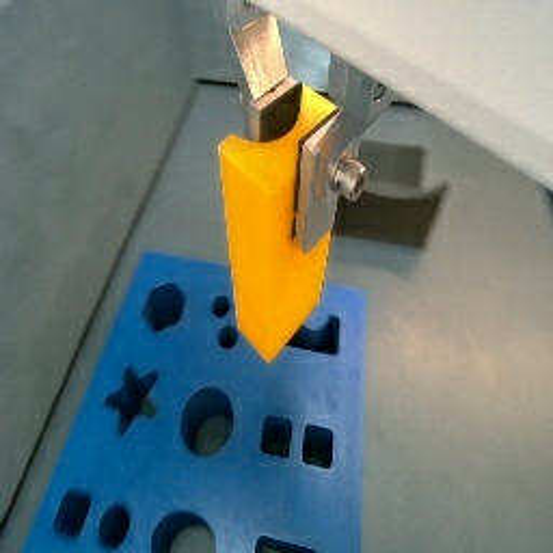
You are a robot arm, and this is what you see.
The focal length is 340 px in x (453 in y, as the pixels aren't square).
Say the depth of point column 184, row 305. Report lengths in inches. about 13.5 in
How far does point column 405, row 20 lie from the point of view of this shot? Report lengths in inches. about 2.6 in
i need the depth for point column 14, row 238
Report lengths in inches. about 11.7 in
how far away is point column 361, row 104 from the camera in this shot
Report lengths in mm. about 102 mm
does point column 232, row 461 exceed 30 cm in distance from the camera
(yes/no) no
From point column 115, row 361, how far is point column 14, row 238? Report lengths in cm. about 12.3 cm
